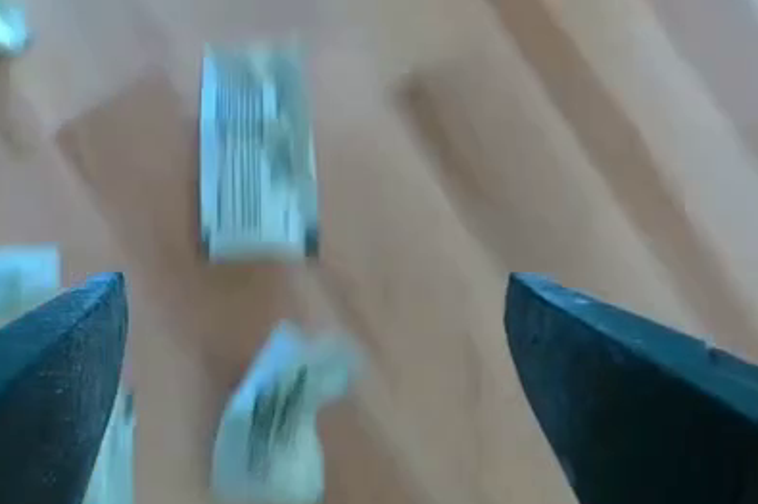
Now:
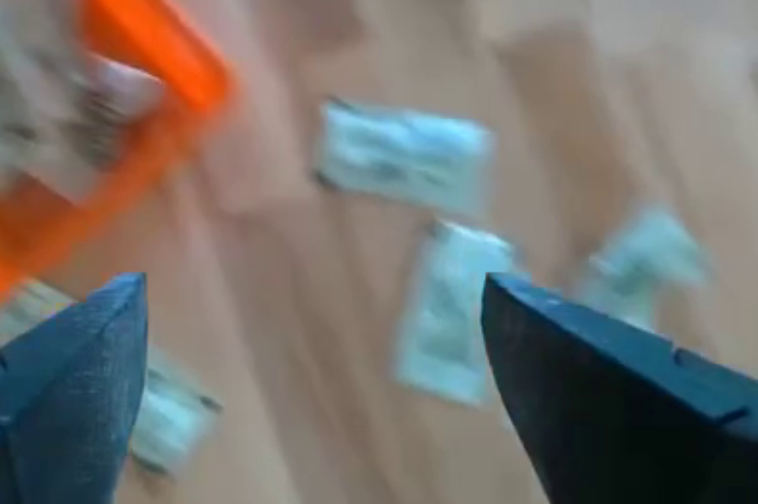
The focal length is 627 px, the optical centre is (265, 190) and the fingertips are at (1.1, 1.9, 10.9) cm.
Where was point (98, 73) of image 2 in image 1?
out of view
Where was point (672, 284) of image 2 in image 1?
[335, 397]
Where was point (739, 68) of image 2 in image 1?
[372, 89]
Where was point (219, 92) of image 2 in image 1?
out of view
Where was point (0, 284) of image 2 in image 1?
out of view
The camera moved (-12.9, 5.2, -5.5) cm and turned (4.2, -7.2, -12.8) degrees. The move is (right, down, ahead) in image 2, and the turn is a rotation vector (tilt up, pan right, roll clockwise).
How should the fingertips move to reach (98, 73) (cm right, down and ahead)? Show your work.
Match in image 1: out of view, so can't triangulate
Depth by eye ≈ 24.4 cm
Right of the camera = (x - centre x) × depth / focal length = (98 - 265) × 24.4 / 627 = -6.5 cm
Down from the camera = (y - centre y) × depth / focal length = (73 - 190) × 24.4 / 627 = -4.6 cm
Offset = (right, down, depth) - fingertips = (-6.5, -4.6, 24.4) - (1.1, 1.9, 10.9) = (-7.6, -6.5, 13.5) cm
Is that point where the fingertips would close? no
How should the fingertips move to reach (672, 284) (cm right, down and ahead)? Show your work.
Match in image 1: (335, 397)
Lens distortion: small
Without the rotation = (335, 397) rotated by (-4.2, 7.2, 12.8) degrees = (363, 473)
Disparity in x = 363 - 672 = -309 px
Pixels from centre = 363 - 265 = 98 px
Depth = (focal length × move right - pixels from centre × move ahead) / disparity = (627 × (-12.9) - 98 × (-5.5)) / (-309) = (-8088.3 - (-539)) / (-309) = -7549.3 / (-309) = 24.4 cm
Right of the camera ≈ 16.1 cm
Down from the camera ≈ 3.7 cm
Offset = (right, down, depth) - fingertips = (16.1, 3.7, 24.4) - (1.1, 1.9, 10.9) = (15.0, 1.8, 13.5) cm
Is that point where the fingertips would close? no
